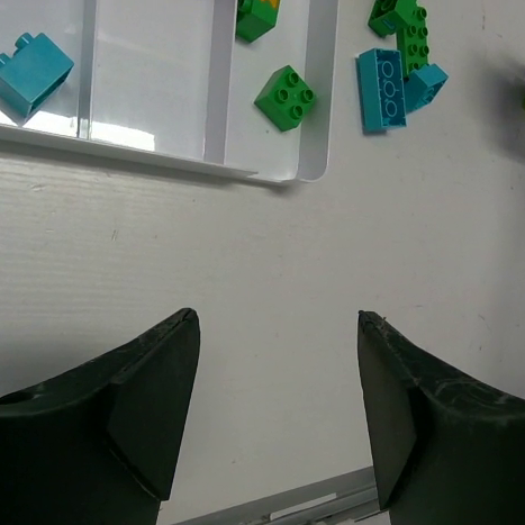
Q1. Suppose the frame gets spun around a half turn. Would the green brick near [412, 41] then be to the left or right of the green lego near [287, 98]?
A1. left

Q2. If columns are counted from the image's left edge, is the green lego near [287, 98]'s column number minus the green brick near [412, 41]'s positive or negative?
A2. negative

